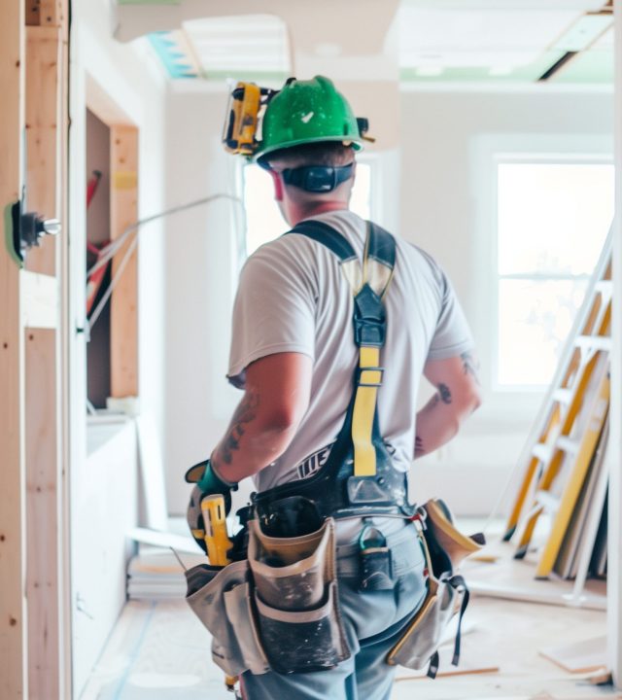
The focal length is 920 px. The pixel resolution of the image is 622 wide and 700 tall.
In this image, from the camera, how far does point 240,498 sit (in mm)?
6004

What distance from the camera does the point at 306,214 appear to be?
5.96 ft

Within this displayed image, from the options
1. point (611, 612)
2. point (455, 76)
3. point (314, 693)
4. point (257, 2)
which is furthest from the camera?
point (455, 76)

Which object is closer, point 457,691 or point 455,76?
point 457,691

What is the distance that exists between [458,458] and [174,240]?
2.41 metres

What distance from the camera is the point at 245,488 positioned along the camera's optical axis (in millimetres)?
6023

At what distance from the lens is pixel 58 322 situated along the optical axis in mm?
2727

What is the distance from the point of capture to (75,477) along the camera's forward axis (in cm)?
295

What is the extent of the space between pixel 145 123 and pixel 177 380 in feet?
5.91

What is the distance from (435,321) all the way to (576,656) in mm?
2258

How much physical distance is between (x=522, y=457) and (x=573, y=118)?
247 cm

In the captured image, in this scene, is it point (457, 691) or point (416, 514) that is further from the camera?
point (457, 691)

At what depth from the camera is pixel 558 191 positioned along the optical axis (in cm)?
636

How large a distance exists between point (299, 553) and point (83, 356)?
185cm

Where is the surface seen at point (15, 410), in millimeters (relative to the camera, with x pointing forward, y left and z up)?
(1771, 572, -117)

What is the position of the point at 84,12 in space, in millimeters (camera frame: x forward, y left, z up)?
(3428, 849, 1264)

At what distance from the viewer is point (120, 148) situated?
484 cm

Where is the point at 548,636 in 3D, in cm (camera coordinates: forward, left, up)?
(391, -102, -122)

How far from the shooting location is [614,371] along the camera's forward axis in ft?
10.5

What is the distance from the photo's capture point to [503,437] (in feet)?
20.5

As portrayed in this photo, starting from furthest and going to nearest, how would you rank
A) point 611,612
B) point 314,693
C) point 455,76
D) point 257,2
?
point 455,76 > point 257,2 > point 611,612 > point 314,693

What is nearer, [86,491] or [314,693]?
[314,693]

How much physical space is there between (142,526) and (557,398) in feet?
7.92
